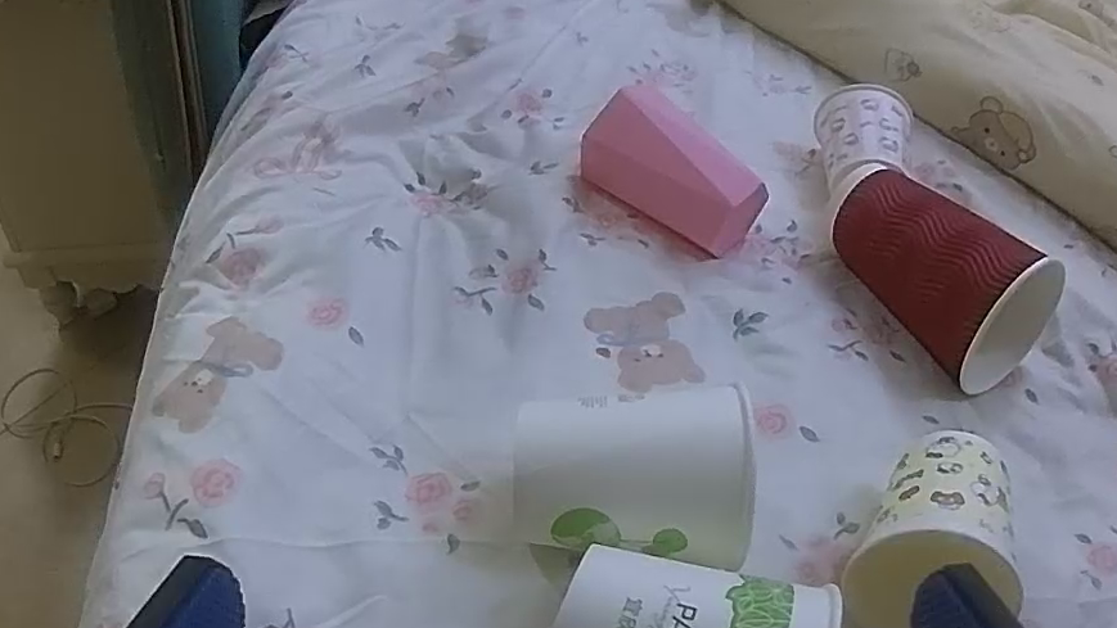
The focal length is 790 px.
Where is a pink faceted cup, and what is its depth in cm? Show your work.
Position in the image: (667, 174)
Opposite edges: (644, 219), (701, 126)
Apparent span = √((701 - 644)² + (219 - 126)²) = 109 px
True span ≈ 6.2 cm
Depth = focal length · true span / apparent span = 790 · 6.2 / 109 = 44.9 cm
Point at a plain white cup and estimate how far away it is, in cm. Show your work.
Position in the image: (635, 469)
Opposite edges: (510, 479), (755, 479)
Apparent span = 755 - 510 = 245 px
True span ≈ 8.3 cm
Depth = focal length · true span / apparent span = 790 · 8.3 / 245 = 26.8 cm
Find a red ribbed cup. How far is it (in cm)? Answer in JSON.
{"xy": [944, 283], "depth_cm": 37.1}
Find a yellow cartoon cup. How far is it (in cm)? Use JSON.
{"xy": [937, 533], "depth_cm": 24.8}
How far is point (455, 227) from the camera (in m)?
0.427
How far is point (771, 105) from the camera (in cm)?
56.1
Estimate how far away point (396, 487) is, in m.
0.308
